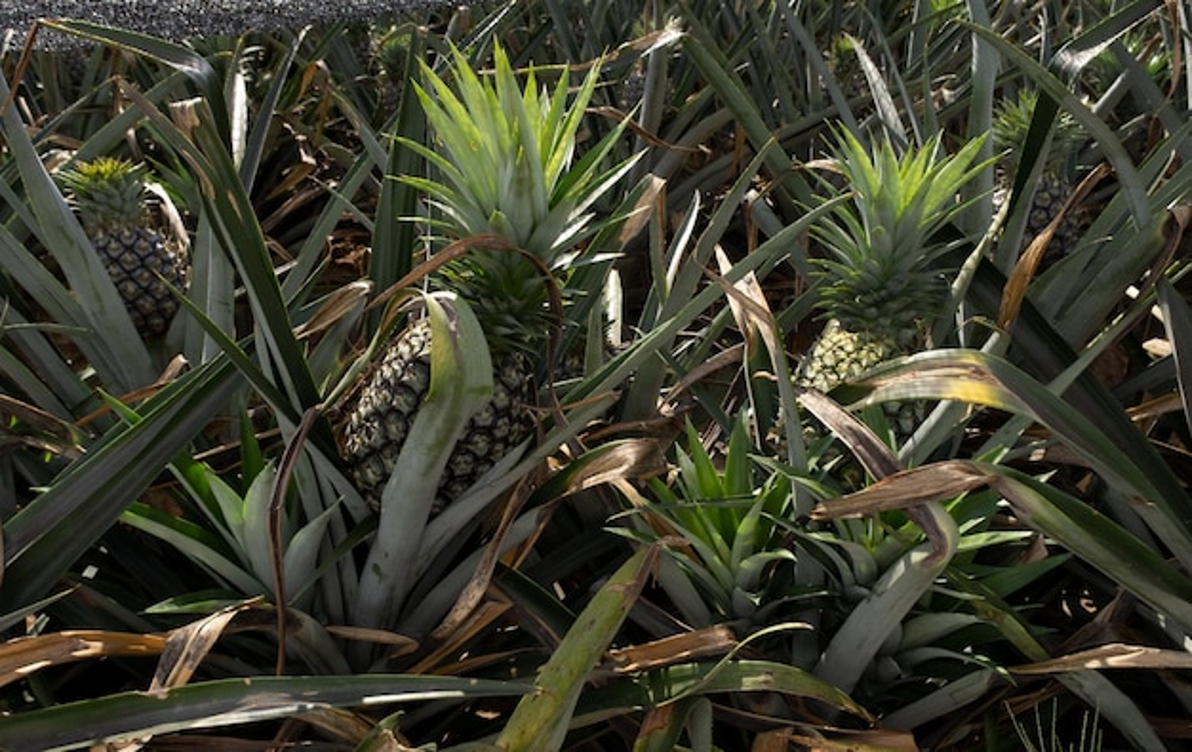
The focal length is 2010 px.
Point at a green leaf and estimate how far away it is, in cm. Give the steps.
Pixel: (425, 457)
Endpoints: (372, 625), (471, 313)
Span in pixels = √((471 − 372)² + (625 − 313)²) = 327 px
Actual span ≈ 25.3 cm
Depth = focal length × actual span ÷ span in pixels = 2010 × 25.3 ÷ 327 = 155.5 cm
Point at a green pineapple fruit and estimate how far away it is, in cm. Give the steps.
Pixel: (499, 284)
Endpoints: (435, 509), (534, 79)
Span in pixels = √((534 − 435)² + (509 − 79)²) = 441 px
Actual span ≈ 34.8 cm
Depth = focal length × actual span ÷ span in pixels = 2010 × 34.8 ÷ 441 = 158.6 cm
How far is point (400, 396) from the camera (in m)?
1.581
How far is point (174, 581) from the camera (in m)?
1.749
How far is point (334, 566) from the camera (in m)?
1.681
